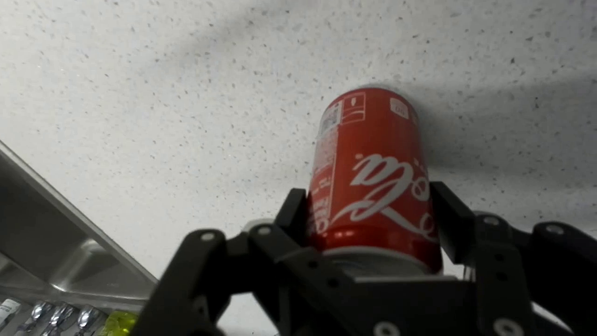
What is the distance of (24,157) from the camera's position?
14.24 inches

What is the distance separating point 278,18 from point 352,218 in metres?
0.116

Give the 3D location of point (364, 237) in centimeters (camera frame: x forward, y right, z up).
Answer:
(11.9, 2.2, -2.4)

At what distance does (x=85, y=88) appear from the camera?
0.858 ft

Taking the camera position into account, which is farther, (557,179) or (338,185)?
(557,179)

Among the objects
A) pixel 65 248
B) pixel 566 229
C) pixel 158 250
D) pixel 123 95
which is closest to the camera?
pixel 566 229

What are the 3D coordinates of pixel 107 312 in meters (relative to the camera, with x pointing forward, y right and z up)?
(0.647, -0.366, -0.272)

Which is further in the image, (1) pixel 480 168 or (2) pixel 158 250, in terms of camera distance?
(2) pixel 158 250

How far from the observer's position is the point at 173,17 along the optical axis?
0.198 m

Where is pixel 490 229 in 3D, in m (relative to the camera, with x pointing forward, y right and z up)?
(0.120, 0.066, -0.021)

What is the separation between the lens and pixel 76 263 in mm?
639

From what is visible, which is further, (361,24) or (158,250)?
(158,250)

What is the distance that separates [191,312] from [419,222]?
8.4cm

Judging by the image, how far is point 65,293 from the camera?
70.1 cm

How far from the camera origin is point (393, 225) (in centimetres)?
12.1

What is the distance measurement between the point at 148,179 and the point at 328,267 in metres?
0.269

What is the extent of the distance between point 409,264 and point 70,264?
0.722m

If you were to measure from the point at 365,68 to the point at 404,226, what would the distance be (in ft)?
0.314

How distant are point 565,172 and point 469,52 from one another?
9.0 cm

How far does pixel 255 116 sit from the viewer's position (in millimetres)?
228

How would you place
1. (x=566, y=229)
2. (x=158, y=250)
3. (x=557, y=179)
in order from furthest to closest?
(x=158, y=250), (x=557, y=179), (x=566, y=229)

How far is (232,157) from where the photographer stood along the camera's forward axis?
261mm

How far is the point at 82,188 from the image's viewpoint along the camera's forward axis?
36.8cm
